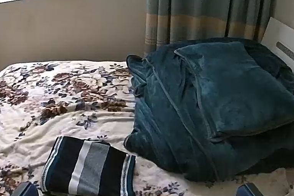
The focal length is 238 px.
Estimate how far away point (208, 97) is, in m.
1.011
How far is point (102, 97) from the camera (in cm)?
136.1
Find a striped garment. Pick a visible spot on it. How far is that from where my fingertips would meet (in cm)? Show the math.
Where the fingertips would meet: pixel (138, 181), depth: about 12.9 cm
Striped garment: pixel (90, 171), depth: about 85.0 cm
Ahead = object depth - fingertip depth = 85.0 - 12.9 = 72.1 cm
Right of the fingertips: about -17.1 cm
Down from the fingertips: about 16.7 cm
Straight-line distance = sqrt(ahead^2 + right^2 + down^2) = sqrt(72.1^2 + (-17.1)^2 + 16.7^2) = 76.0 cm
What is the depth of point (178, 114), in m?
1.033
